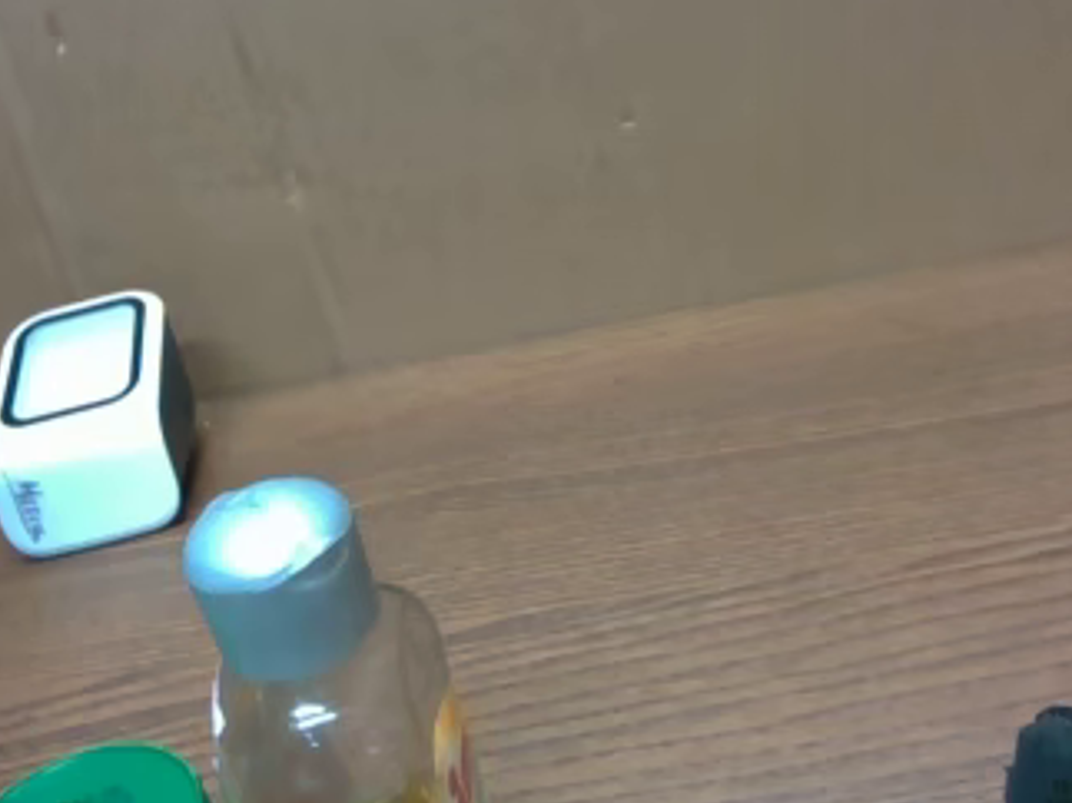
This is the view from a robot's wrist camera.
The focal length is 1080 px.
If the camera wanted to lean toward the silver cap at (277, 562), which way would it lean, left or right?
Left

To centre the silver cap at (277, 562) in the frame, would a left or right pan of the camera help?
Left

